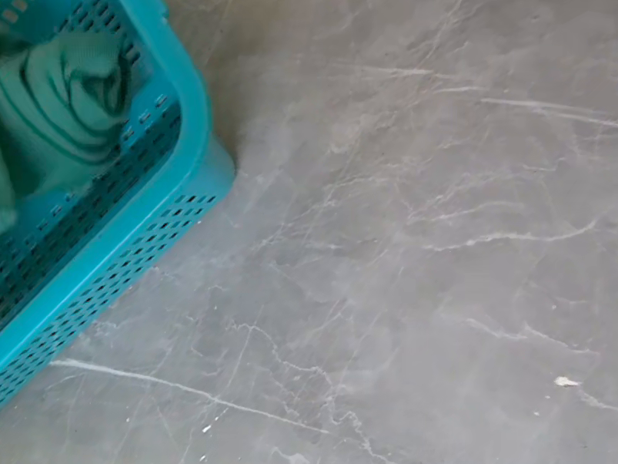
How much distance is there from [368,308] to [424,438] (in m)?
0.072

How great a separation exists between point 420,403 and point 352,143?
0.141 metres

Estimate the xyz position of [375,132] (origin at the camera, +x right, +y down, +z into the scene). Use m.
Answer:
(0.038, -0.051, 0.301)

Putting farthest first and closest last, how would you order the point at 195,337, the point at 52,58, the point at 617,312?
the point at 195,337 > the point at 52,58 > the point at 617,312

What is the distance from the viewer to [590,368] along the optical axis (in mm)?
255

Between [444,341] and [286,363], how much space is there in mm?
91

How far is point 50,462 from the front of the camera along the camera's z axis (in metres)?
0.345

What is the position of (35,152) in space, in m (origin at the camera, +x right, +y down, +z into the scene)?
(-0.157, -0.041, 0.298)

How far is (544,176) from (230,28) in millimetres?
205

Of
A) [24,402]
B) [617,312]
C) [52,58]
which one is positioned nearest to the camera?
[617,312]

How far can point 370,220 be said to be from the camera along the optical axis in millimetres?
296

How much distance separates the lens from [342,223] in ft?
0.987

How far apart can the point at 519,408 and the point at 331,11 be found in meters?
0.232

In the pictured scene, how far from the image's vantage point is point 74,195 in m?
0.361

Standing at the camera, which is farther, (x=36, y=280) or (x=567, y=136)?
(x=36, y=280)

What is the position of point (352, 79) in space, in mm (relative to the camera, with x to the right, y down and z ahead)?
(25, -81, 308)

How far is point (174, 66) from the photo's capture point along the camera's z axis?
0.224 meters

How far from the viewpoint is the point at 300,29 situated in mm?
322

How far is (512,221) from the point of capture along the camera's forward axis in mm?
274

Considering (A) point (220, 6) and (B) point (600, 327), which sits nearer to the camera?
(B) point (600, 327)

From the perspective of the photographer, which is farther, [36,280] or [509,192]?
[36,280]

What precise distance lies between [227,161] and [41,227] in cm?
16.1

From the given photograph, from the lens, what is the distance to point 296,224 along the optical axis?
309 millimetres
